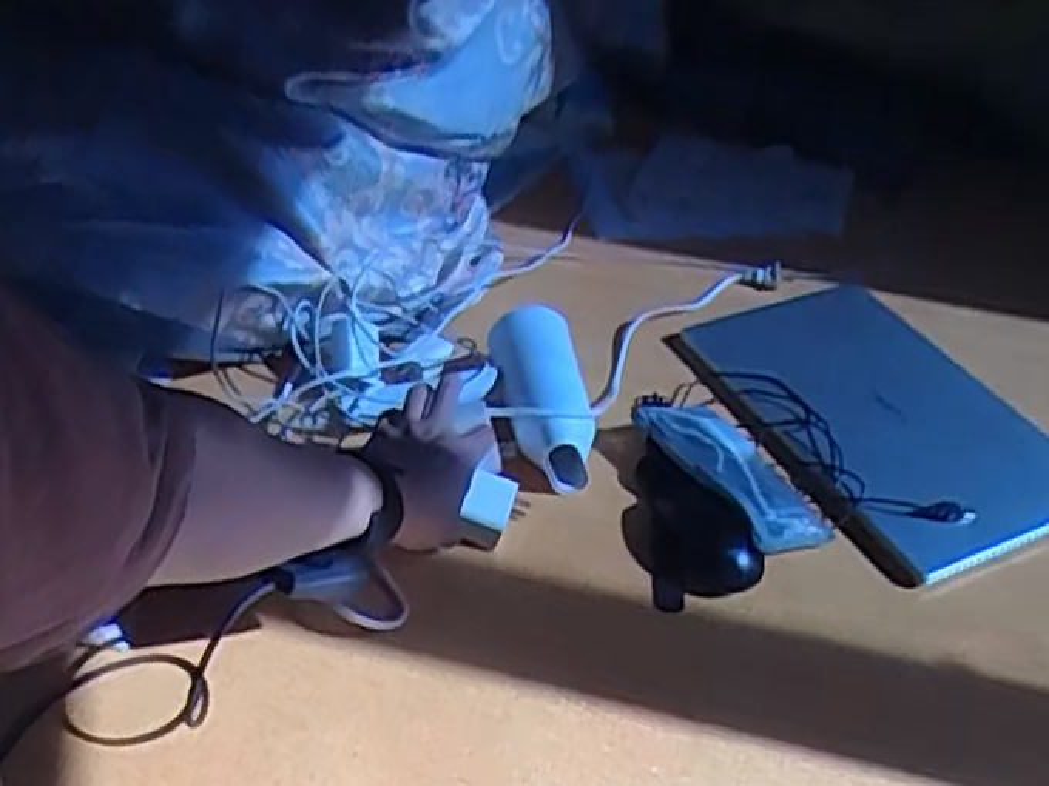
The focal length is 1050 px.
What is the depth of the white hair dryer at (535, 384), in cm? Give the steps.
Edge pixels: (511, 309), (566, 494)
Physical size ≈ 17.8 cm
Size in pixels = √((566 − 511)² + (494 − 309)²) = 193 px
Depth = focal length × physical size / size in pixels = 1050 × 17.8 / 193 = 96.8 cm
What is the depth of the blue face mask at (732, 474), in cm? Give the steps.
Edge pixels: (655, 396), (806, 548)
Physical size ≈ 19.0 cm
Size in pixels = √((806 − 655)² + (548 − 396)²) = 214 px
Depth = focal length × physical size / size in pixels = 1050 × 19.0 / 214 = 93.2 cm
